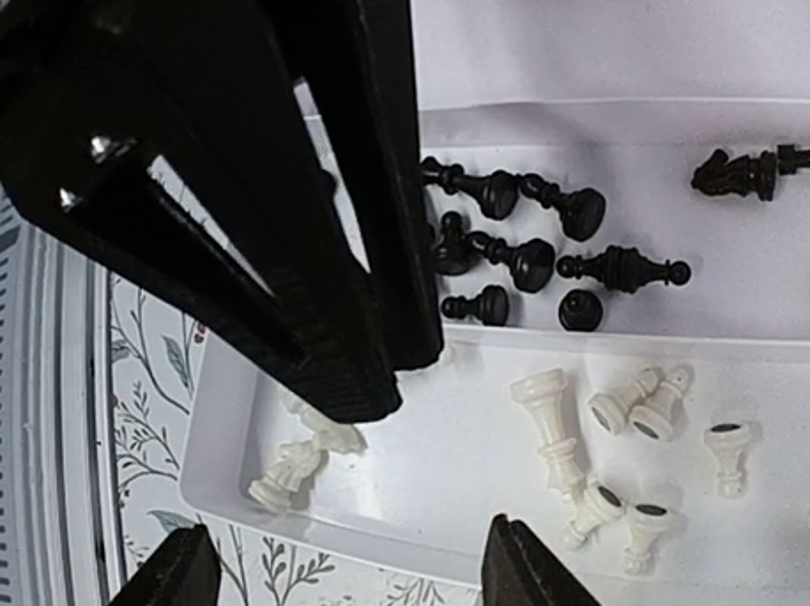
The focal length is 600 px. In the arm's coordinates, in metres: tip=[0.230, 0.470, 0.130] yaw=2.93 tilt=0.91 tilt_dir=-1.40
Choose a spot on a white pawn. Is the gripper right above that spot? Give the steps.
White pawn: pixel (727, 439)
Going straight down, the gripper lands at: (494, 505)
Error right in the picture ≈ 0.082 m
Error up in the picture ≈ 0.013 m
Picture right, in the arm's axes = (cos(yaw), sin(yaw)) = (cos(2.93), sin(2.93)) = (-0.978, 0.210)
Picture up, in the arm's axes = (-sin(yaw), cos(yaw)) = (-0.210, -0.978)
Move = error right · picture right + error up · picture up = 0.082 · (-0.978, 0.210) + 0.013 · (-0.210, -0.978) = (-0.083, 0.005) m
Target = tip + move = (0.230, 0.470) + (-0.083, 0.005) = (0.147, 0.475) m
Distance to move = √((-0.083)² + 0.005²) = 0.083 m
Lined up (within 0.02 m)? 0.083 ≥ 0.02, so no
